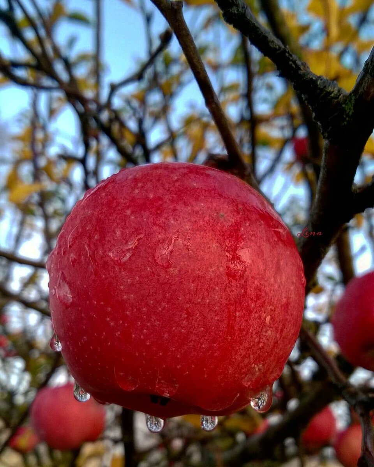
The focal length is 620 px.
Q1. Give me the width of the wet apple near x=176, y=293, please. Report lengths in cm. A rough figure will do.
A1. Roughly 7 centimeters

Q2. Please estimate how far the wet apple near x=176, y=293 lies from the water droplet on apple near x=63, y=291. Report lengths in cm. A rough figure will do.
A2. Roughly 3 centimeters

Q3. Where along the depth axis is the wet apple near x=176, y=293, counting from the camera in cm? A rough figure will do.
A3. Roughly 17 centimeters

